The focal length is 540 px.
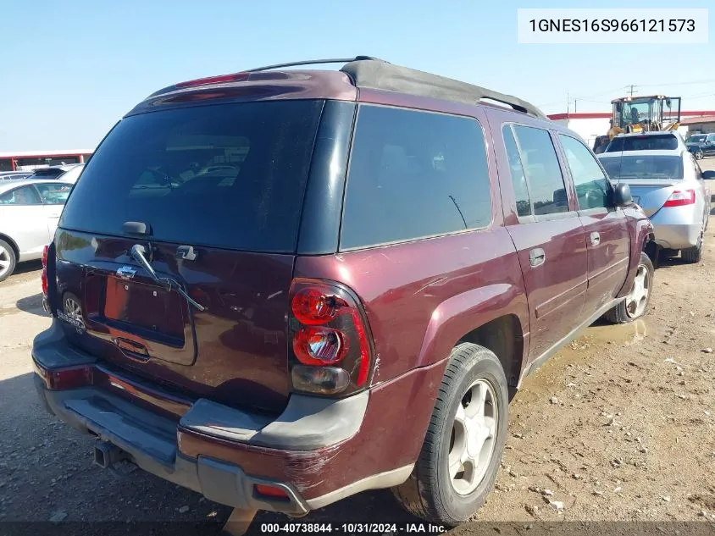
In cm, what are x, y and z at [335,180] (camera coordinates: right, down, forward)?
(-8, -32, 197)

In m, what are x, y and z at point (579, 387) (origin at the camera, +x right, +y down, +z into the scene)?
(1.66, 0.89, 4.04)

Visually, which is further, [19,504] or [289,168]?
[19,504]

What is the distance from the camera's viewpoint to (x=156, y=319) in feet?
7.27

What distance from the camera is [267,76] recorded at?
2.32 meters

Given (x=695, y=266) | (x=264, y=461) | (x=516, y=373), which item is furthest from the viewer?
(x=695, y=266)

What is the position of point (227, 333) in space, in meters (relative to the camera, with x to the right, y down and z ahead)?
(-0.48, 0.24, 2.01)

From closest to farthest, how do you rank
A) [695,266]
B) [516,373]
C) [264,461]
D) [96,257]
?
[264,461]
[96,257]
[516,373]
[695,266]

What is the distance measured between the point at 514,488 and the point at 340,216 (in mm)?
1851

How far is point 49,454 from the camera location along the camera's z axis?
3259 millimetres

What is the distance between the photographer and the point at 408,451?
6.96ft

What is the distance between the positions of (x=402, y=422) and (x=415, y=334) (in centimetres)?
34

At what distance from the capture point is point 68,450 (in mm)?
3296

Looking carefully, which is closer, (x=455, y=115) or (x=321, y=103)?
(x=321, y=103)

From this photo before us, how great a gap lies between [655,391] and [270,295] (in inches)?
129

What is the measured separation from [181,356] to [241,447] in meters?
0.51

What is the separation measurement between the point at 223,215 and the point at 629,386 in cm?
338

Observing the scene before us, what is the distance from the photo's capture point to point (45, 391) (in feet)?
8.37

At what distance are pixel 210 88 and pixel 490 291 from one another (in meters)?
1.57

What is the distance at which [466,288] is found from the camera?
236 centimetres

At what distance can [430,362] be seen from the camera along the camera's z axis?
7.03ft

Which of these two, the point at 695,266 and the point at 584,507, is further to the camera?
the point at 695,266

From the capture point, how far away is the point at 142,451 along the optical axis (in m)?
2.09
